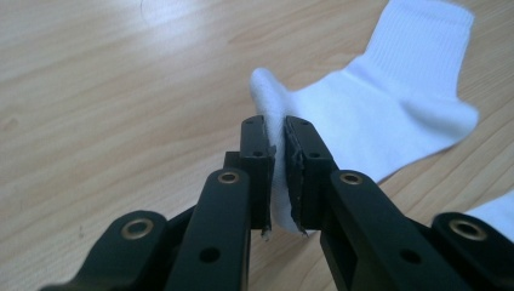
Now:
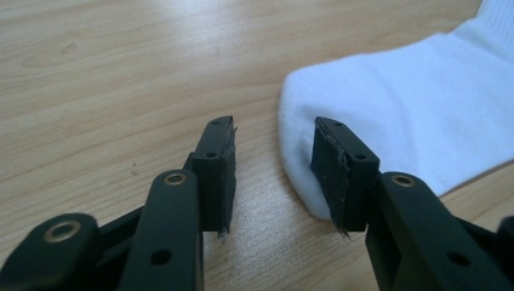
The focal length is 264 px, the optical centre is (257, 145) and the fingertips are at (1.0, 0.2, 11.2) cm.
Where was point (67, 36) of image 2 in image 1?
[7, 113]
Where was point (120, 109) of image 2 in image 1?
[64, 179]
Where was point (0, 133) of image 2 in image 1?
out of view
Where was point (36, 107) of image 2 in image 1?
out of view
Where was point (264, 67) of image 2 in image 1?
[188, 120]
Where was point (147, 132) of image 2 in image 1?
[89, 197]
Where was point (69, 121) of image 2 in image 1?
[20, 197]
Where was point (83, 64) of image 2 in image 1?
[26, 140]
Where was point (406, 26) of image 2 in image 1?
[310, 64]
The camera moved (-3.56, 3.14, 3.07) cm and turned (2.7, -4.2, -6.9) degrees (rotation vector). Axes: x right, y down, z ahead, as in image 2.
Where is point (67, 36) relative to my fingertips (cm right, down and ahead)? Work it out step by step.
Same point in image 1: (7, 113)
Lens distortion: small
With the camera's turn undone = (7, 113) rotated by (-2.7, 4.2, 6.9) degrees = (47, 101)
Disparity in y = 101 - 36 = 65 px
Pixels from centre = 101 - 145 = -44 px
Depth = (focal length * move down - pixels from centre * move ahead) / disparity = (264 * 3.14 - (-44) * 3.07) / 65 = (828.96 - (-135.08)) / 65 = 964.04 / 65 = 14.8 cm
Right of the camera: about -10.8 cm
Down from the camera: about -6.2 cm
From the fingertips = (right, down, depth) - fingertips = (-10.8, -6.2, 14.8) - (1.0, 0.2, 11.2) = (-11.8, -6.4, 3.6) cm
Between the fingers? no
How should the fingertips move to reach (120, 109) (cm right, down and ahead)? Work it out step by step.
Same point in image 1: (64, 179)
Lens distortion: small
With the camera's turn undone = (64, 179) rotated by (-2.7, 4.2, 6.9) degrees = (88, 168)
Disparity in y = 168 - 109 = 59 px
Pixels from centre = 168 - 145 = 23 px
Depth = (focal length * move down - pixels from centre * move ahead) / disparity = (264 * 3.14 - 23 * 3.07) / 59 = (828.96 - 70.61) / 59 = 758.35 / 59 = 12.9 cm
Right of the camera = (x - centre x) * depth / focal length = (120 - 257) * 12.9 / 264 = -6.7 cm
Down from the camera = (y - centre y) * depth / focal length = (109 - 145) * 12.9 / 264 = -1.8 cm
From the fingertips = (right, down, depth) - fingertips = (-6.7, -1.8, 12.9) - (1.0, 0.2, 11.2) = (-7.7, -2.0, 1.7) cm
Between the fingers? no
